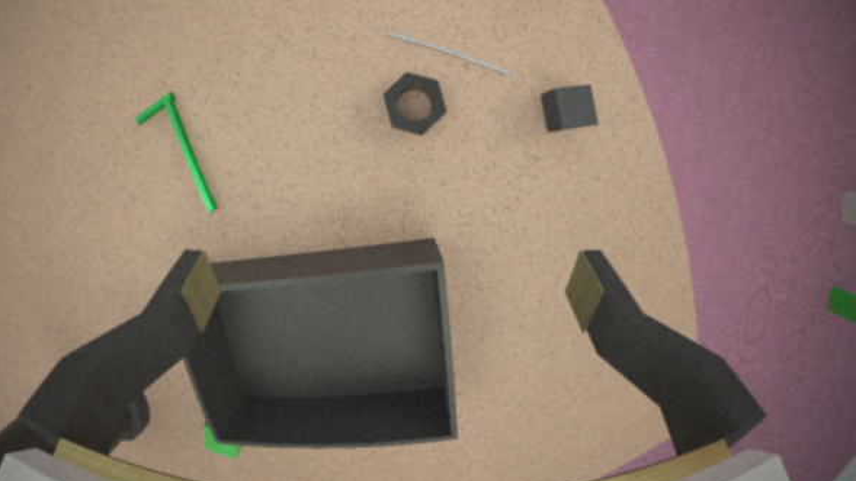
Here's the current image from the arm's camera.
In the gripper's forward direction, the gap from the tips to the hex key measures 5.2 inches.
Relative to the gripper, the driver bit is on the right.
The left-right offset of the bin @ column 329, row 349 with respect to the end effector is 1.7 inches left.
Seen from the camera, the cube @ column 568, row 108 lies at a depth of 7.7 inches.
Ignoring sideways offset, the nut is ahead of the fingertips along the gripper's pointing direction by 5.3 inches.
